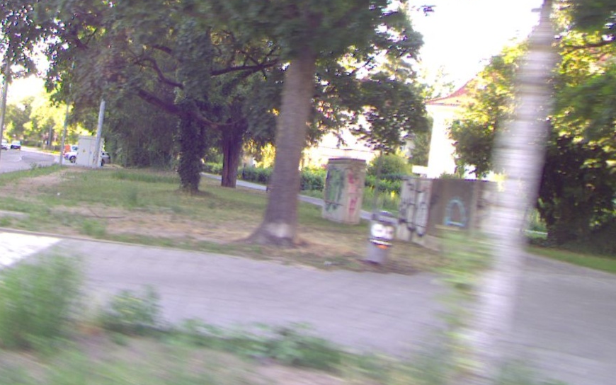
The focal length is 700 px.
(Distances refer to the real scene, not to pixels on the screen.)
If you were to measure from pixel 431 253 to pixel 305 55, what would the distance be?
4.85 m

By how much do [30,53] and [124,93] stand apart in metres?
7.71

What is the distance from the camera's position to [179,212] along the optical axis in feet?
49.7

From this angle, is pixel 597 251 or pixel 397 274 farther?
pixel 597 251

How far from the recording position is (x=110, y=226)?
39.8 feet

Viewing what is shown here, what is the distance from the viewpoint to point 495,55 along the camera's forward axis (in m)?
23.2

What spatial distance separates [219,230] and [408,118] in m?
8.30

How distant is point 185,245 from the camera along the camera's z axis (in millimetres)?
10531

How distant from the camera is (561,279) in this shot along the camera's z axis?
12937 millimetres

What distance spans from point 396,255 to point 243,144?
1928cm

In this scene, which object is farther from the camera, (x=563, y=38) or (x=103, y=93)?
(x=103, y=93)

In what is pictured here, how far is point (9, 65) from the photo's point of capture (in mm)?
21283

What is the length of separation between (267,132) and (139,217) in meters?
3.88

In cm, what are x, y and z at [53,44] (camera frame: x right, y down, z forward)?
(-824, -460, 2151)

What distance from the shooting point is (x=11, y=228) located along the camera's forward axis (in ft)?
33.8

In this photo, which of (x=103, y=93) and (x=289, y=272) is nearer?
(x=289, y=272)

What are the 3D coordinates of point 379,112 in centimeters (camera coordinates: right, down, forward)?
(162, -186, 1730)

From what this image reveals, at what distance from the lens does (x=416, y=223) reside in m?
15.6

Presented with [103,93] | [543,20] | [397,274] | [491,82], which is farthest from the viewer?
[491,82]

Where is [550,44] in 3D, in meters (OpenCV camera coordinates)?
(1.23, -0.74, 3.91)

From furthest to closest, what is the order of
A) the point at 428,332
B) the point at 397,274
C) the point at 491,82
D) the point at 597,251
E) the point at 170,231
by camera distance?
the point at 491,82
the point at 597,251
the point at 170,231
the point at 397,274
the point at 428,332

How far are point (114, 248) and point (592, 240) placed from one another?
16.4m

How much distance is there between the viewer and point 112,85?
16316mm
